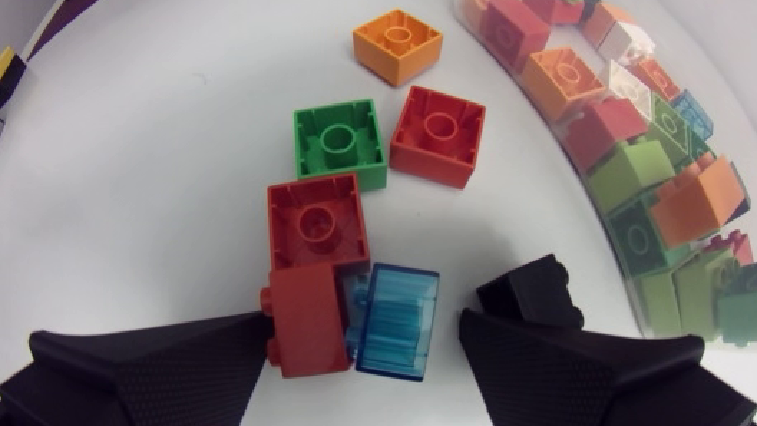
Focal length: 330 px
How wide does the tipped red brick @ (307, 326) measure? I need it in inches. Just the number.
0.8
Could you estimate how far the tipped red brick @ (307, 326) is from the camera? I need it in inches. Just the number.
3.4
How much distance lies between the upright red brick @ (316, 221) and the green brick @ (341, 144), point to point? I need it in inches. Just the number.
1.4
Which is closer: the orange brick @ (399, 45), the upright red brick @ (316, 221)?
upright red brick
